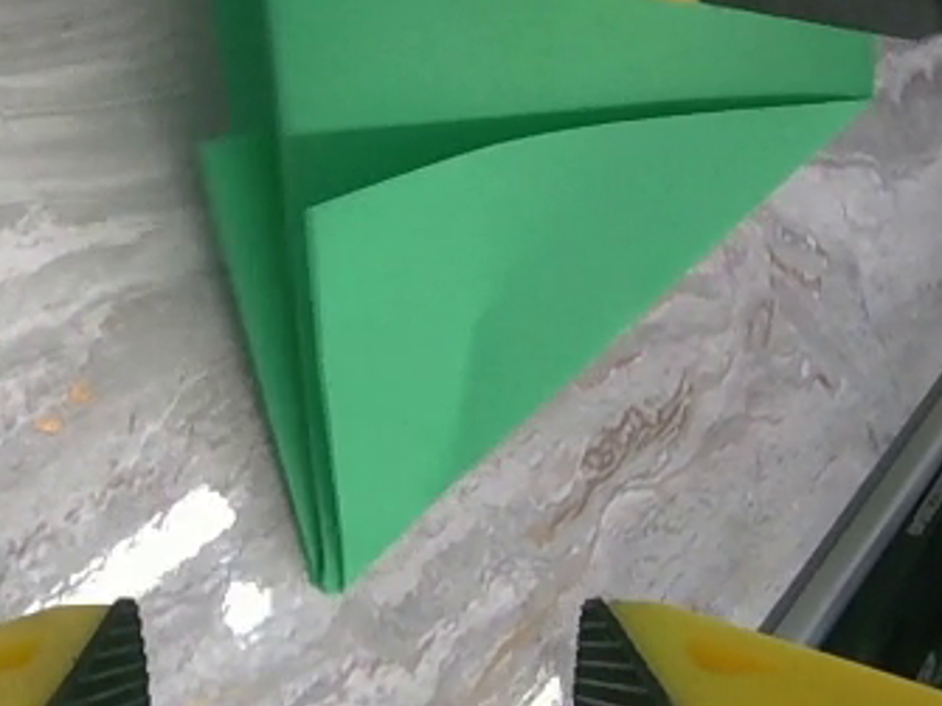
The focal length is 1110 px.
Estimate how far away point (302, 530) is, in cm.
21.1
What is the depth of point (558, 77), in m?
0.171
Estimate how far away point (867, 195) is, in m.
0.387
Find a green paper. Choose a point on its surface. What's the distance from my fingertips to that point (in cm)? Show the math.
Where the fingertips would meet: pixel (361, 661), depth ≈ 9.3 cm
Green paper: pixel (479, 158), depth ≈ 17.2 cm
Ahead = object depth − fingertip depth = 17.2 − 9.3 = 7.9 cm
Right of the fingertips ≈ 2.0 cm
Down from the fingertips ≈ -4.9 cm
Distance = √(ahead² + right² + down²) = √(7.9² + 2.0² + (-4.9)²) = 9.5 cm
